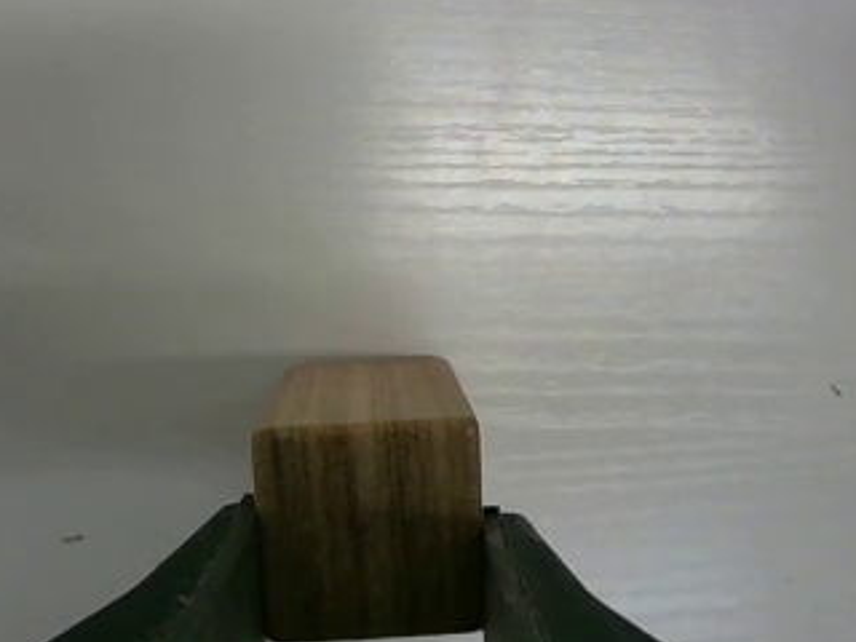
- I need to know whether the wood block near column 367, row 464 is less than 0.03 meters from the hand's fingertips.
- yes
